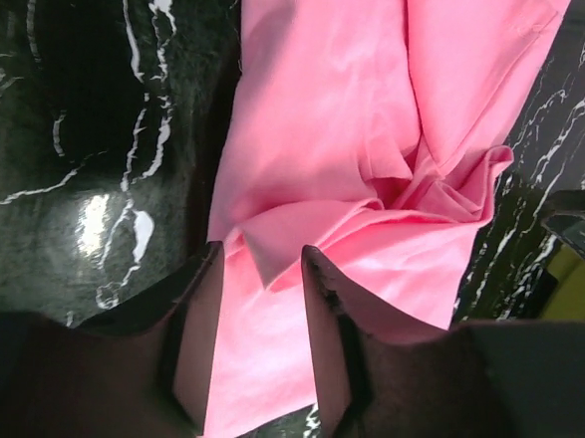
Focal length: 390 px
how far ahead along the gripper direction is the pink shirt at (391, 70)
The pink shirt at (391, 70): 96 mm.

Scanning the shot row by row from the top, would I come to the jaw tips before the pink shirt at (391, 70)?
No.

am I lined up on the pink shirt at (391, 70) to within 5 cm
no

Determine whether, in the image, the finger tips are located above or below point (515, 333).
In the image, the finger tips are above point (515, 333).

